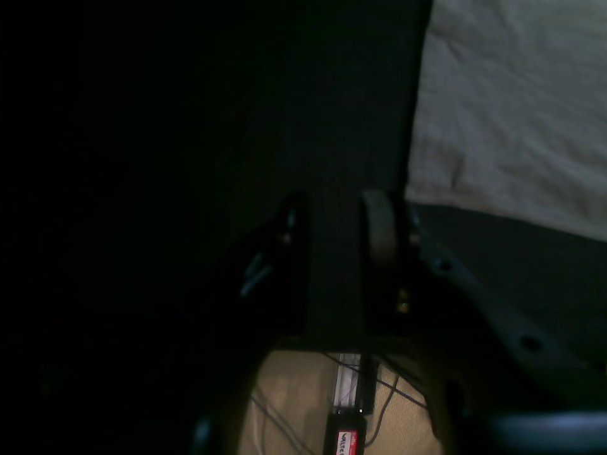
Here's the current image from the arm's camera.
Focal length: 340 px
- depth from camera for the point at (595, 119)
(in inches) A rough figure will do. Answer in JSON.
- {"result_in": 10}
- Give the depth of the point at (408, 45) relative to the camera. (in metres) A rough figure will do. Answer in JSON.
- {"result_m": 0.23}
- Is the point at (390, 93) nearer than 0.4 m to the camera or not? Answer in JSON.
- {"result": true}
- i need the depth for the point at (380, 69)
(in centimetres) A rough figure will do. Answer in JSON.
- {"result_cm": 22}
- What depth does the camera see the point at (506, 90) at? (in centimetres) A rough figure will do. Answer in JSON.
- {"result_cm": 24}
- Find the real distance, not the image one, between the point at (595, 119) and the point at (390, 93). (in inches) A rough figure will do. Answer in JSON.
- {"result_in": 7}
